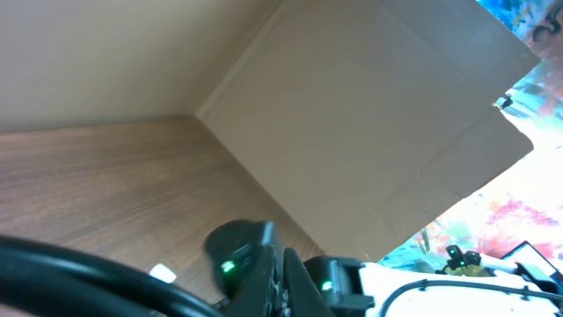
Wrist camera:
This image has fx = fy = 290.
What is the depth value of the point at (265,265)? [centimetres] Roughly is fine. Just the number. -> 8
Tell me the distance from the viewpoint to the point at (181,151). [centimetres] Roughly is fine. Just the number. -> 82
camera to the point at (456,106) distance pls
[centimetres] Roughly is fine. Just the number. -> 79
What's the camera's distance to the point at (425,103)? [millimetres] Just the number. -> 814
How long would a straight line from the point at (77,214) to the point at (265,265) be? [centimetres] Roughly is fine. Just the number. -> 54
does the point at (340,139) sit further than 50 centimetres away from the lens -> yes
